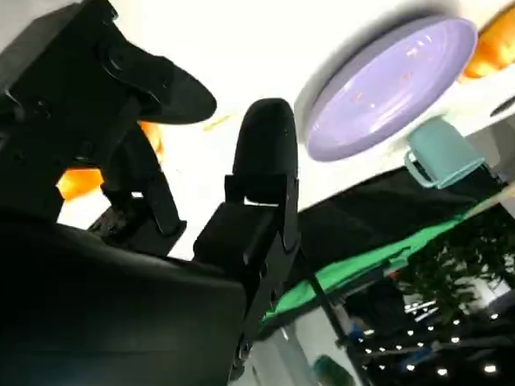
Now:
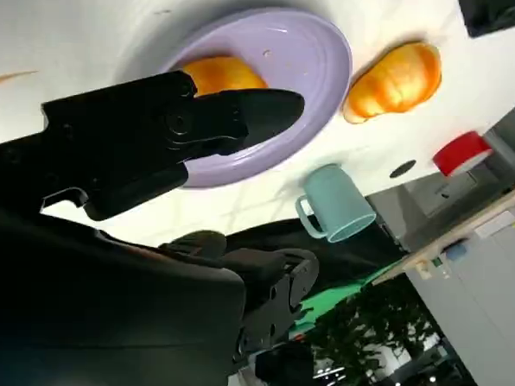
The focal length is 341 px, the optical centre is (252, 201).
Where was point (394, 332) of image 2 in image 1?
[489, 265]
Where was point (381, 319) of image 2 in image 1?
[473, 252]
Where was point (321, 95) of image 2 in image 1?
[438, 73]
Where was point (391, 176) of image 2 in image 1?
[491, 115]
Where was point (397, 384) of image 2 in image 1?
[494, 316]
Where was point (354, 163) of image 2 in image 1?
[456, 112]
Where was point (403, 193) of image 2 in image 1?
hidden
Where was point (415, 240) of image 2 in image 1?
[510, 168]
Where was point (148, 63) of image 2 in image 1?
[314, 82]
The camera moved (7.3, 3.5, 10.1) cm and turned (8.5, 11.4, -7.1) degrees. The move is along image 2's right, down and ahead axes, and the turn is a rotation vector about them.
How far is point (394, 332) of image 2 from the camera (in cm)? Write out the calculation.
Match in image 1: (489, 265)
Lens distortion: small
With the camera's turn undone = (489, 265) rotated by (-8.5, -11.4, 7.1) degrees = (396, 333)
Parallax in x = 396 - 394 = 2 px, too small to triangulate
Estimated depth: about 359.7 cm
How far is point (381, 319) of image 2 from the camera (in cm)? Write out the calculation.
Match in image 1: (473, 252)
Lens distortion: small
With the camera's turn undone = (473, 252) rotated by (-8.5, -11.4, 7.1) degrees = (383, 319)
Parallax in x = 383 - 381 = 2 px, too small to triangulate
Estimated depth: about 363.8 cm
